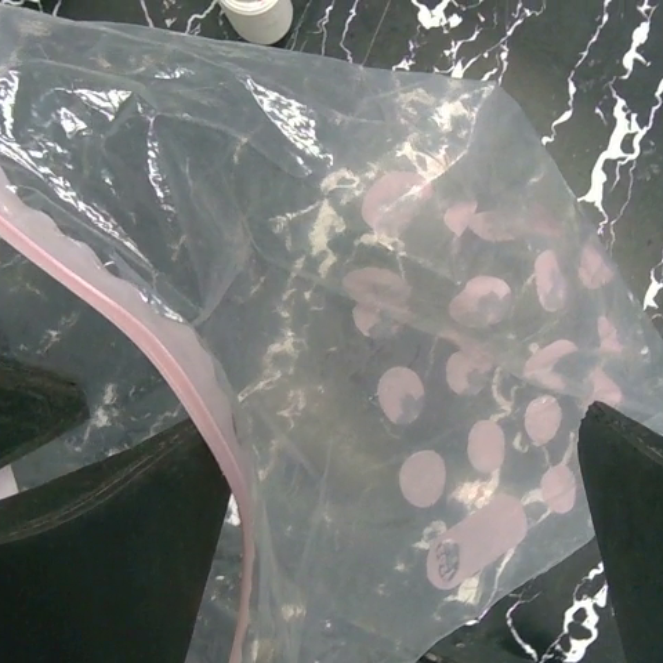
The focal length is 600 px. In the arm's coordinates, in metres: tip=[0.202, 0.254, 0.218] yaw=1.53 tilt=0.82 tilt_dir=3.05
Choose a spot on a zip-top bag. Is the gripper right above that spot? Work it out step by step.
Zip-top bag: at (301, 210)
Where the gripper would land: (384, 351)
Error right in the picture ≈ -0.046 m
Error up in the picture ≈ 0.080 m
Picture right, in the arm's axes = (cos(yaw), sin(yaw)) = (cos(1.53), sin(1.53)) = (0.041, 0.999)
Picture up, in the arm's axes = (-sin(yaw), cos(yaw)) = (-0.999, 0.041)
Move = error right · picture right + error up · picture up = -0.046 · (0.041, 0.999) + 0.080 · (-0.999, 0.041) = (-0.082, -0.043) m
Target = tip + move = (0.202, 0.254) + (-0.082, -0.043) = (0.120, 0.211) m
Distance to move = √((-0.082)² + (-0.043)²) = 0.093 m
Lined up (within 0.02 m)? 0.093 ≥ 0.02, so no
